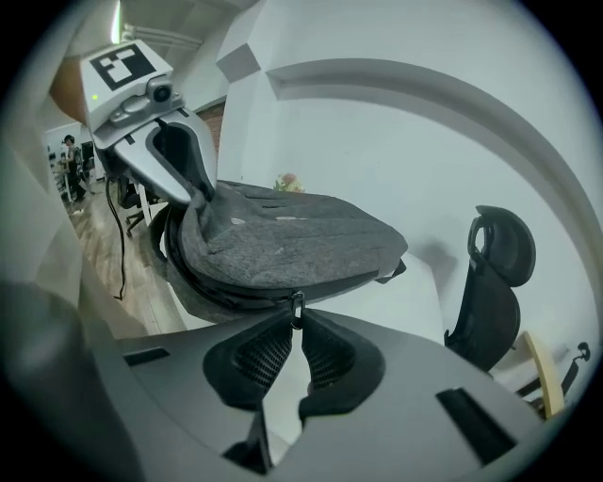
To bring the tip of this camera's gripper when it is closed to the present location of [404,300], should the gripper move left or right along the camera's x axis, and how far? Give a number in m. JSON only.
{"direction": "right", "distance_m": 0.239}

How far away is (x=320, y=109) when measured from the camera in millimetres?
640

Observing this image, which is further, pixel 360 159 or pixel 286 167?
pixel 286 167

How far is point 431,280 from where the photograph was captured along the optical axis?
353 mm

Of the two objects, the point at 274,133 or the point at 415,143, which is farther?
the point at 274,133

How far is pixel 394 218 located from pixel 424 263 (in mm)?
261

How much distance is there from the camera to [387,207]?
0.626 metres

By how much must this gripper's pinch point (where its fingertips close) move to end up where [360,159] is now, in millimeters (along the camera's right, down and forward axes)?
(308, -447, 522)

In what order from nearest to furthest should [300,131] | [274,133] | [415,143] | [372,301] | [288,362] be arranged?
[288,362] → [372,301] → [415,143] → [300,131] → [274,133]

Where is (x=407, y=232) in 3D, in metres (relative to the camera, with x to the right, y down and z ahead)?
(0.523, -0.031, 0.600)

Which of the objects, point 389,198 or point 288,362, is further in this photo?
point 389,198

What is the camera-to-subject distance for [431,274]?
38.3cm

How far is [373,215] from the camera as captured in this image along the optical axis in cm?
67.6

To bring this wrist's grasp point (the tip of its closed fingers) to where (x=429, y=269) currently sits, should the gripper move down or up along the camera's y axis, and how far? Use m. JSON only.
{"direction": "down", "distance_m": 0.061}

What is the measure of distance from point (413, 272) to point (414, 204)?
363mm

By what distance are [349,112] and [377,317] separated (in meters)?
0.872

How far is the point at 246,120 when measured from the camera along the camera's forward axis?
722 mm

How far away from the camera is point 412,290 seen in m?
0.297

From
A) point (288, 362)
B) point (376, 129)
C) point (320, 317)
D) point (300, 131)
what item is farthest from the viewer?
point (300, 131)

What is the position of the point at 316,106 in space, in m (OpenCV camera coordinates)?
(0.093, -0.759, 0.647)

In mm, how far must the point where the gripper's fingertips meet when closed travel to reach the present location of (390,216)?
709

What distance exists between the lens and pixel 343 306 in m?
0.226

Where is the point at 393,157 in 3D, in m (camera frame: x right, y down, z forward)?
(0.431, -0.374, 0.540)

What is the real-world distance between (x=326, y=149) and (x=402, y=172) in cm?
41.4

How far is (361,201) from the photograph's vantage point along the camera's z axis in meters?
0.694

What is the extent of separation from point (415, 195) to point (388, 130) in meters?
0.327

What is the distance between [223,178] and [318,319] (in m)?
1.268
